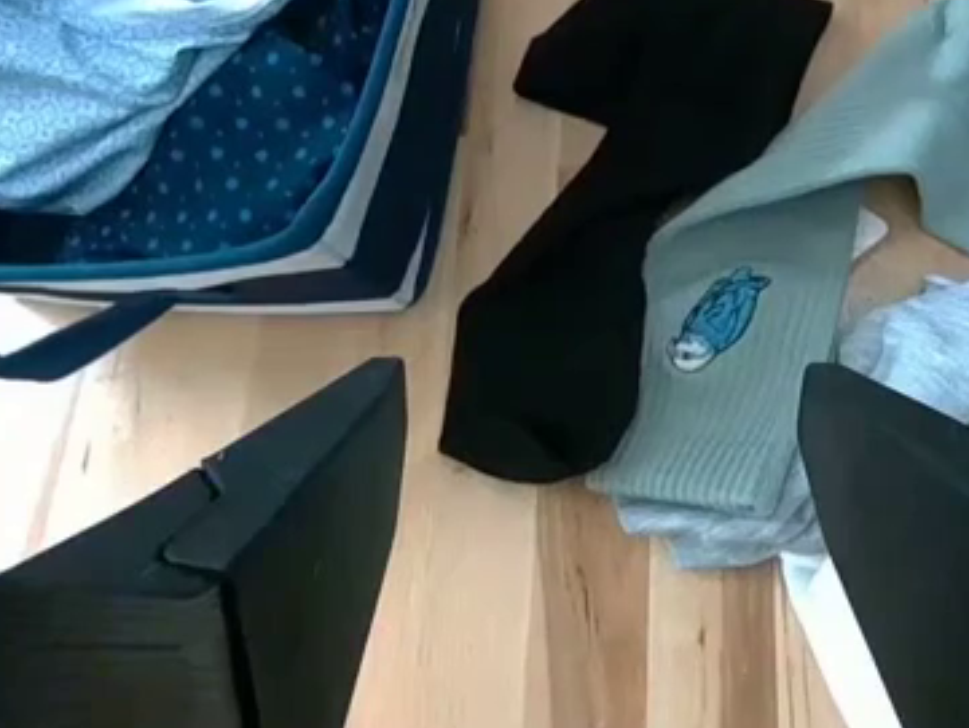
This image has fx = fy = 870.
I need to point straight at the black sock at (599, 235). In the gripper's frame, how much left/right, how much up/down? 1.8 cm to the right, then 5.1 cm down.
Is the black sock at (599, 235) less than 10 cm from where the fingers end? Nope.
